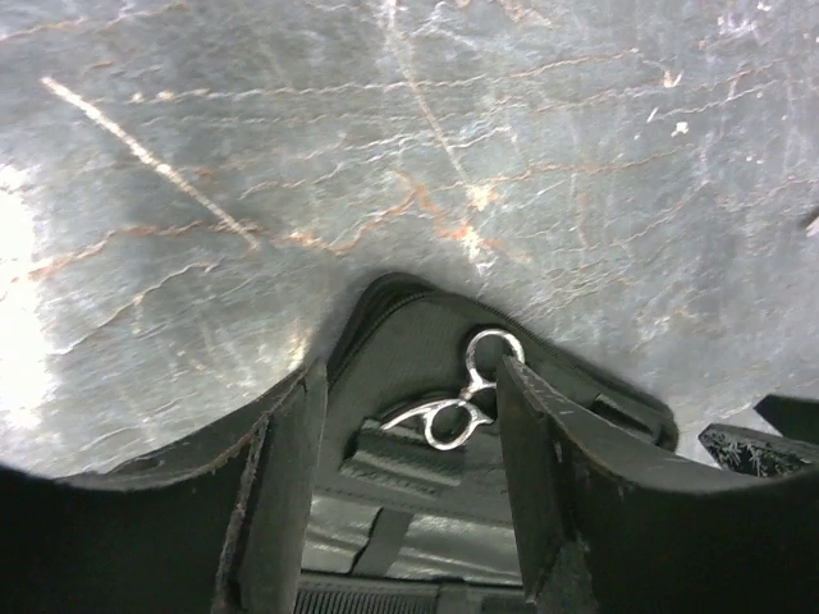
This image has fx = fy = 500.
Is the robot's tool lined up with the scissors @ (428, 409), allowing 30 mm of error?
no

